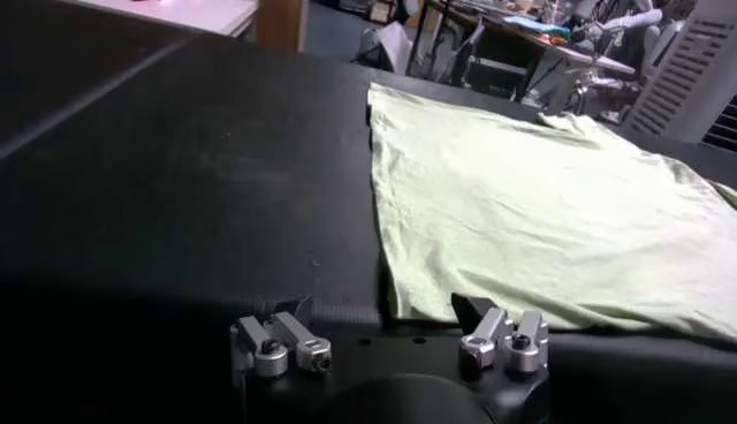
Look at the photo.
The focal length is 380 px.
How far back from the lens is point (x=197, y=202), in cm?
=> Close to 29.4 centimeters.
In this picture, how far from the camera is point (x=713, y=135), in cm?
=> Looks like 123.1 centimeters.
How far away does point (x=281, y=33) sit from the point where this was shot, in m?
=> The depth is 1.117 meters.
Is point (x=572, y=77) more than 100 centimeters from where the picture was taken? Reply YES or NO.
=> YES
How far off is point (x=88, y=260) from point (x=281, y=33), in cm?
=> Estimated: 105.6 centimeters.
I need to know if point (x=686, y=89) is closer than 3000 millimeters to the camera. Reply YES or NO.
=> YES
